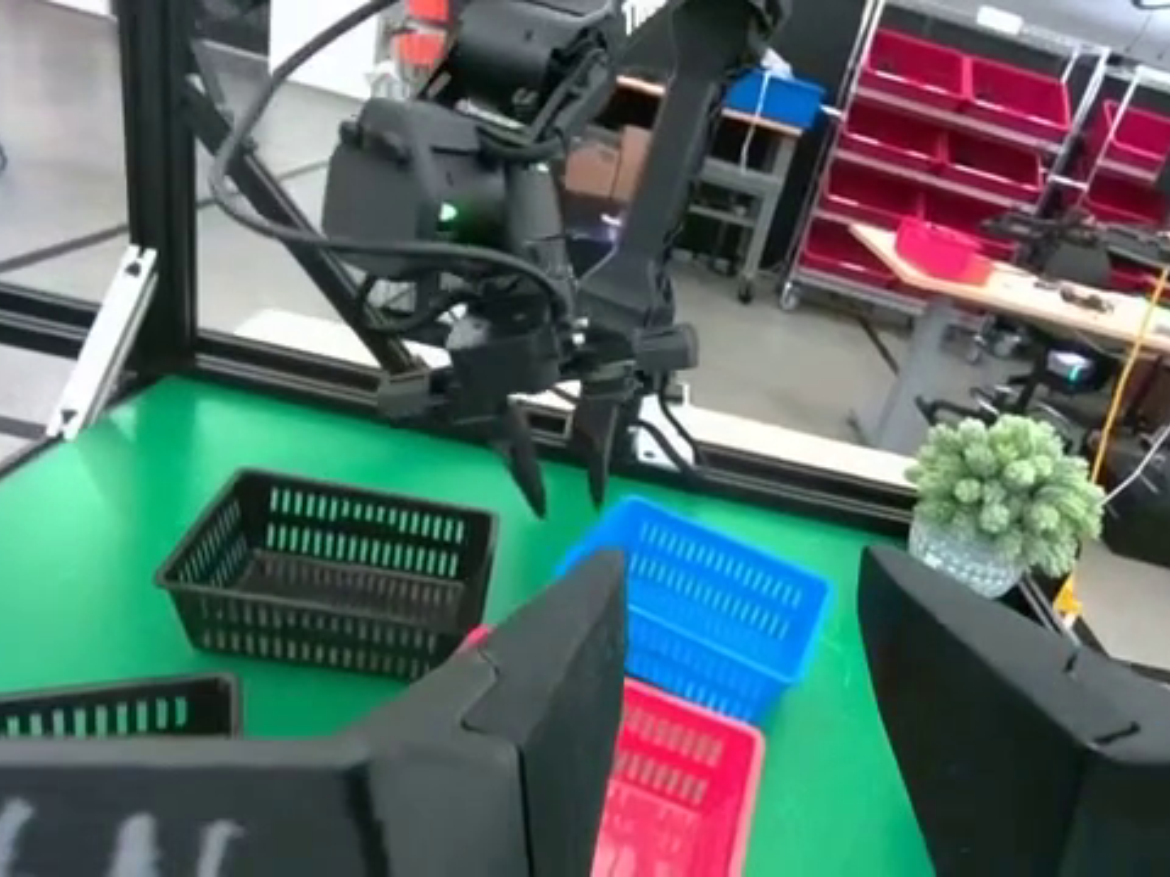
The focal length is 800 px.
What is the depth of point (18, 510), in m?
0.46
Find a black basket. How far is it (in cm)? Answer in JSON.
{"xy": [325, 573], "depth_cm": 47.3}
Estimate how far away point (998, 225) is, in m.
2.98
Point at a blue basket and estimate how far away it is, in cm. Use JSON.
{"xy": [730, 605], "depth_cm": 52.7}
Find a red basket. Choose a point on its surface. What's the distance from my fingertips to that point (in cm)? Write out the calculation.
Where the fingertips would meet: pixel (741, 581), depth ≈ 10.9 cm
Red basket: pixel (920, 71), depth ≈ 382.6 cm
Ahead = object depth − fingertip depth = 382.6 − 10.9 = 371.7 cm
Right of the fingertips ≈ 123.0 cm
Down from the fingertips ≈ -183.8 cm
Total distance = √(ahead² + right² + down²) = √(371.7² + 123.0² + (-183.8)²) = 432.5 cm
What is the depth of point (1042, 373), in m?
3.53
